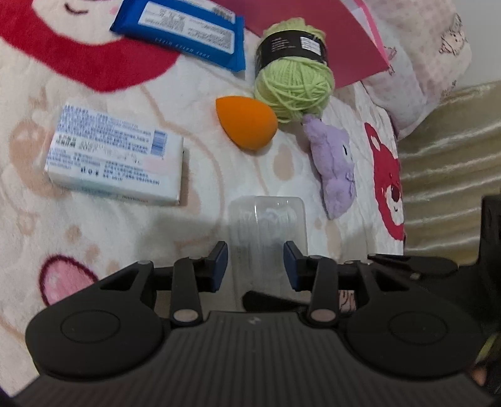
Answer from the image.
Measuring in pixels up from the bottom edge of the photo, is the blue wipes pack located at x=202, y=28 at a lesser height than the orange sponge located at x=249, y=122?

No

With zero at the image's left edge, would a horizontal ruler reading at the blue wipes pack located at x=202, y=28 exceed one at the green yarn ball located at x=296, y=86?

No

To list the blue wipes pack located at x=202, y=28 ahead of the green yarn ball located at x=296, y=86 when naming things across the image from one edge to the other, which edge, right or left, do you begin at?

Left

